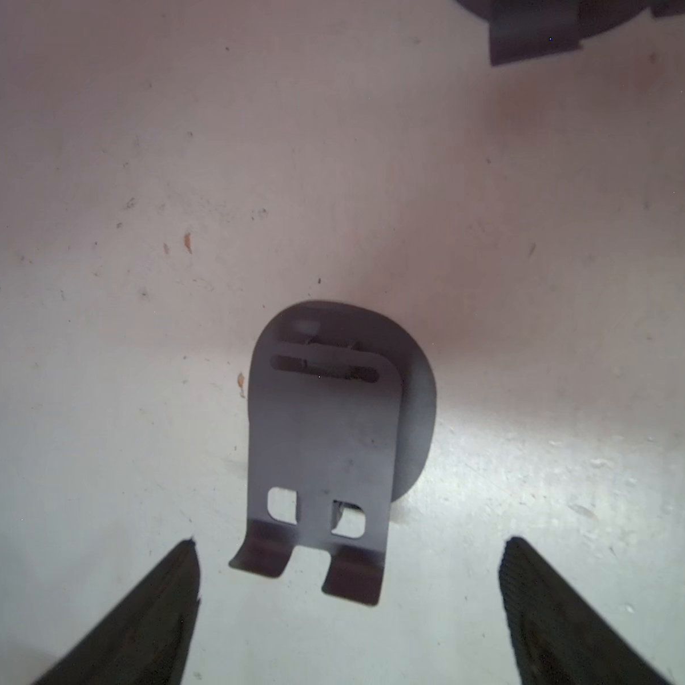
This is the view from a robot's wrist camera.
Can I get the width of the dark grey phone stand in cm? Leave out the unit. 7.3
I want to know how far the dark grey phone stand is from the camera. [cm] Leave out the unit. 14.8
